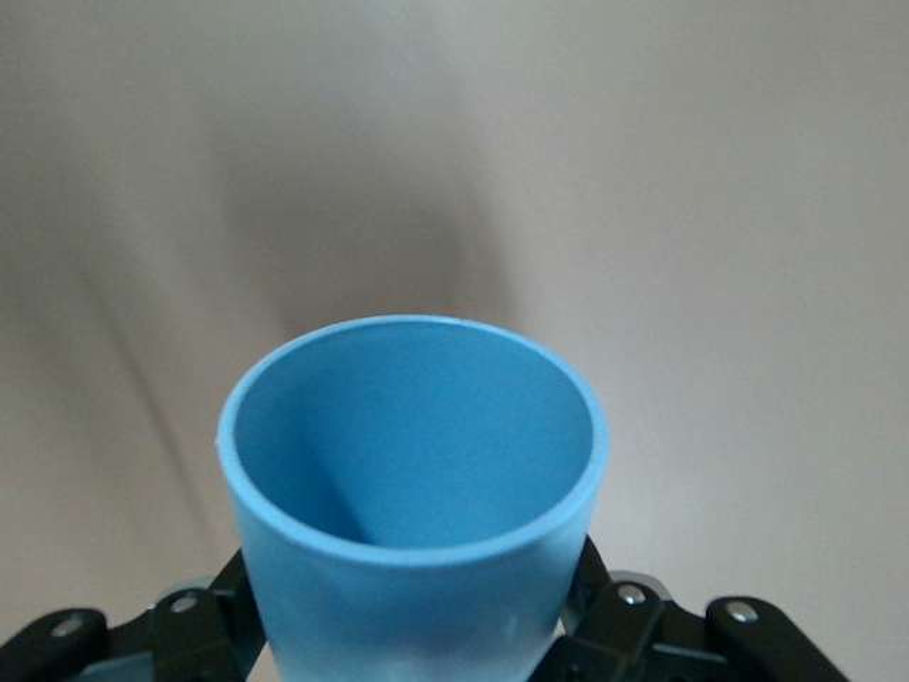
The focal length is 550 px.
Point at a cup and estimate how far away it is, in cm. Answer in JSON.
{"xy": [415, 458], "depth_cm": 15.3}
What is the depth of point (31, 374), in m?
0.264
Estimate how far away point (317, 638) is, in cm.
9.7
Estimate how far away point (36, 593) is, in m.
0.274
